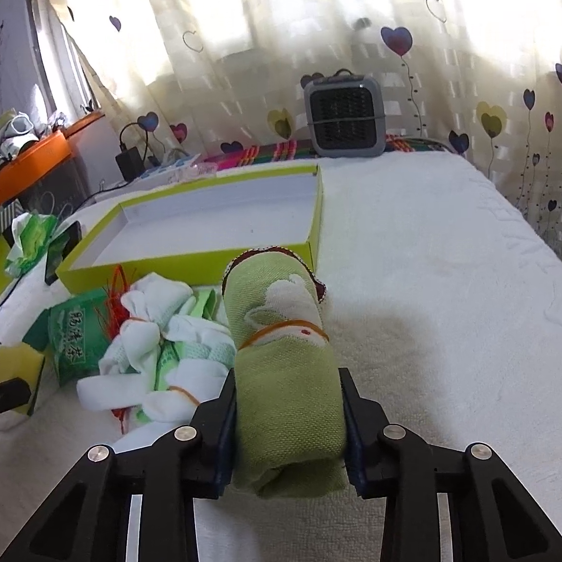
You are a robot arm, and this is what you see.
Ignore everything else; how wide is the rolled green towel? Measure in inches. roughly 1.4 inches
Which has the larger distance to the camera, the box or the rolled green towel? the box
